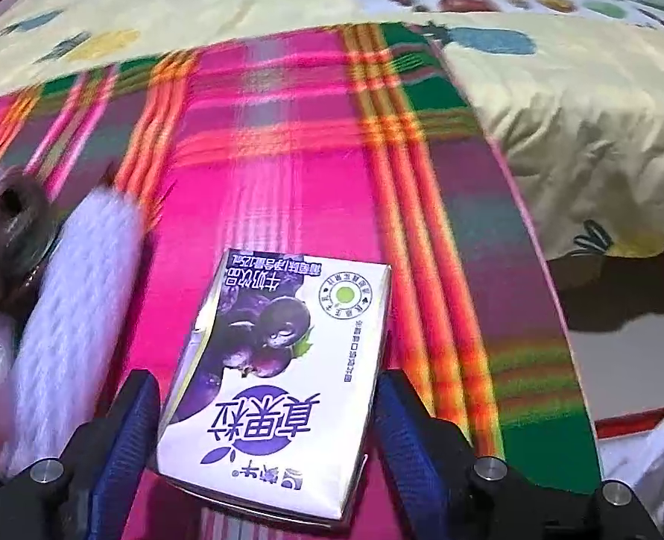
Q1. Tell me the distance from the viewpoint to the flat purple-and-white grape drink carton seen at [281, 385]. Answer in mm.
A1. about 99 millimetres

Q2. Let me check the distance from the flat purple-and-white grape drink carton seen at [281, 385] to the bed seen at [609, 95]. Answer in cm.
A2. about 46.9 centimetres

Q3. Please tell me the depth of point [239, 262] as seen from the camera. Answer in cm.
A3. about 12.0 centimetres

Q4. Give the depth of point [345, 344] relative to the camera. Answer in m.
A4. about 0.105 metres

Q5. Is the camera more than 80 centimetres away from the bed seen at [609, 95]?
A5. no

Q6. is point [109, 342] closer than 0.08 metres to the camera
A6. no

